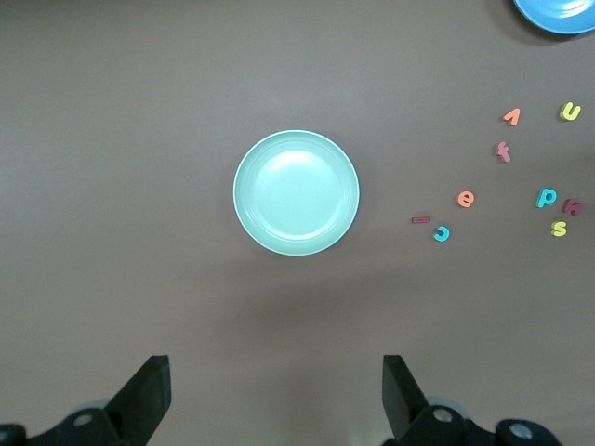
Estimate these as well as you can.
in gripper-cam coordinates, is the green plate at x=296, y=186 an up move or a down move?
In the camera picture, the vertical way to aim at the green plate at x=296, y=186 is up.

Work out how far left or right the green plate at x=296, y=186 is from the claw. Answer in cm.
For the fingers to line up with the green plate at x=296, y=186, the hand should shift 0.3 centimetres right.

What's the along-axis gap between the gripper tips and the green plate at x=296, y=186 (cm)?
In the gripper's forward direction, the gap from the tips to the green plate at x=296, y=186 measures 42.6 centimetres.

